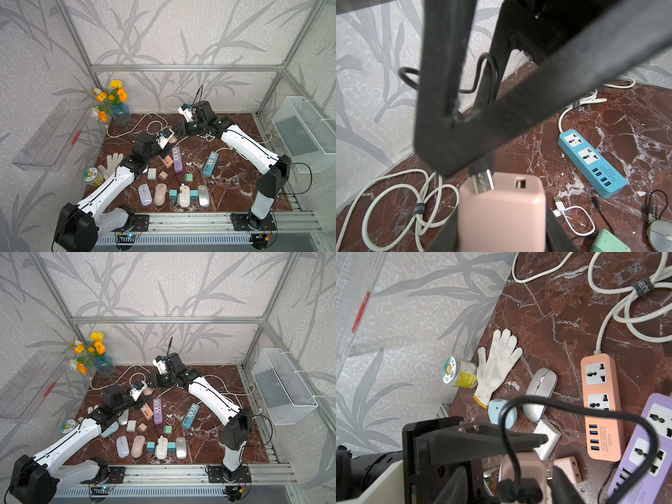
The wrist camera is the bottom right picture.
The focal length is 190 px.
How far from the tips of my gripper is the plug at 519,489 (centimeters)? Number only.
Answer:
1.7
